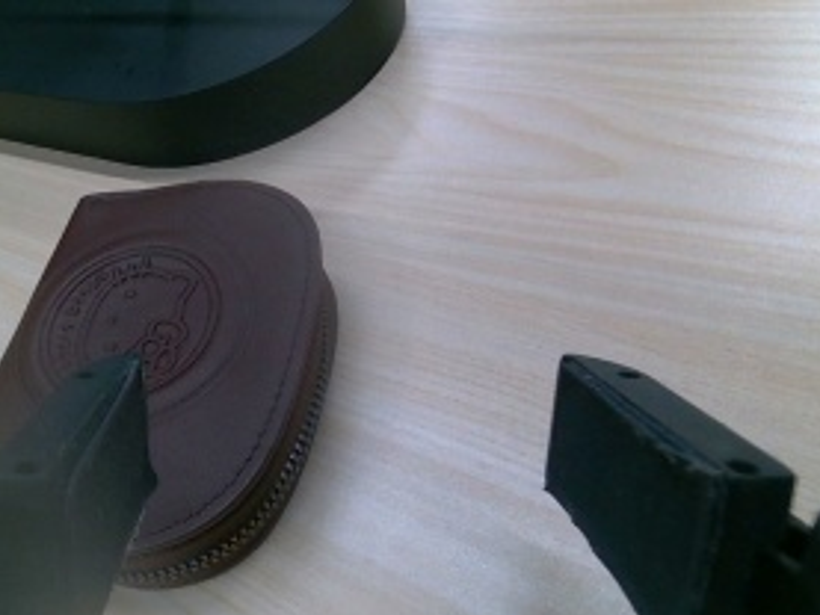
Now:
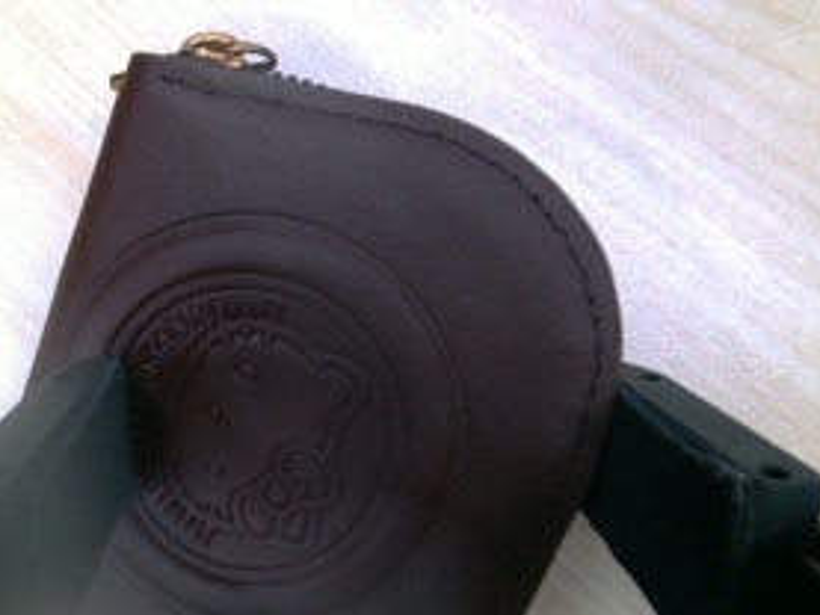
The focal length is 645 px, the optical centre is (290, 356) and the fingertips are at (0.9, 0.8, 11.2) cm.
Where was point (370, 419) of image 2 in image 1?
[199, 292]
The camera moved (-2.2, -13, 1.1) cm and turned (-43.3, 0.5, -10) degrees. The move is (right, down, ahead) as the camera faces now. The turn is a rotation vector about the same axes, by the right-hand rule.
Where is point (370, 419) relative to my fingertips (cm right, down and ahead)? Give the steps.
Same point in image 1: (199, 292)
Lens distortion: small
Corrected for the turn = (199, 292) rotated by (43.3, -0.5, 10) degrees = (222, -413)
Disparity in y = -413 - 419 = -832 px
Pixels from centre = -413 - 356 = -769 px
Depth = (focal length * move down - pixels from centre * move ahead) / disparity = (645 * (-13) - (-769) * 1.1) / (-832) = (-8385 - (-845.9)) / (-832) = -7539.1 / (-832) = 9.1 cm
Right of the camera = (x - centre x) * depth / focal length = (370 - 290) * 9.1 / 645 = 1.1 cm
Down from the camera = (y - centre y) * depth / focal length = (419 - 356) * 9.1 / 645 = 0.9 cm
Offset = (right, down, depth) - fingertips = (1.1, 0.9, 9.1) - (0.9, 0.8, 11.2) = (0.2, 0.1, -2.1) cm
Is that point where the fingertips would close? yes
